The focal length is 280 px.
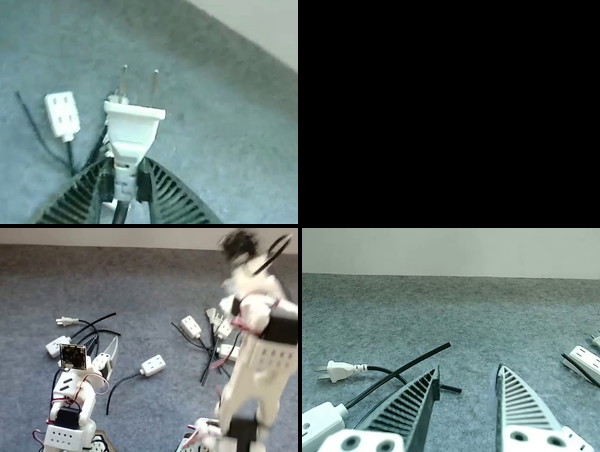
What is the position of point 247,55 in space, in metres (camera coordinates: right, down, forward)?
(0.172, -0.098, 0.490)

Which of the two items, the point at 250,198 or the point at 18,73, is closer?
the point at 18,73

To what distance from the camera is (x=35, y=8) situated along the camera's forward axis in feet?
1.15

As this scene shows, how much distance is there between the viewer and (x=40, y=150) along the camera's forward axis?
31.8cm

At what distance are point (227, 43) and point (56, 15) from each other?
0.906 ft

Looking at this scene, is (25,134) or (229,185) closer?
(25,134)

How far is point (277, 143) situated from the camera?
1.559 feet

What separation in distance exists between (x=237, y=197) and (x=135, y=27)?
0.958 feet

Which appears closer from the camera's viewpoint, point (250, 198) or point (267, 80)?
point (250, 198)

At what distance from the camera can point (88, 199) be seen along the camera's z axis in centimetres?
9.7

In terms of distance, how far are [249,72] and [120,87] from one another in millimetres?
239

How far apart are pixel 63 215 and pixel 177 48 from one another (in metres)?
0.37

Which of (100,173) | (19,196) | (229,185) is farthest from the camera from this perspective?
(229,185)

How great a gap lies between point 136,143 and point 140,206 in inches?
10.26

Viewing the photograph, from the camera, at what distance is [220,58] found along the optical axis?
18.19 inches

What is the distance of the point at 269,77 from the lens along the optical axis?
1.642 ft

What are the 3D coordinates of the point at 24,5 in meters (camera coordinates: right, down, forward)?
(-0.153, -0.131, 0.346)

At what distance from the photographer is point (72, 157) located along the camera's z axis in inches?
12.98

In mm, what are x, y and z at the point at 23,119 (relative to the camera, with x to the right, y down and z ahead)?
(-142, 8, 317)

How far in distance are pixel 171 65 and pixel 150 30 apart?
0.200 feet

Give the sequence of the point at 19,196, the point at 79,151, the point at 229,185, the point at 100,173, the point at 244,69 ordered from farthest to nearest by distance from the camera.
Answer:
the point at 244,69 → the point at 229,185 → the point at 79,151 → the point at 19,196 → the point at 100,173

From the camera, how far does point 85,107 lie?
35.1 centimetres

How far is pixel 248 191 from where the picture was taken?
429mm
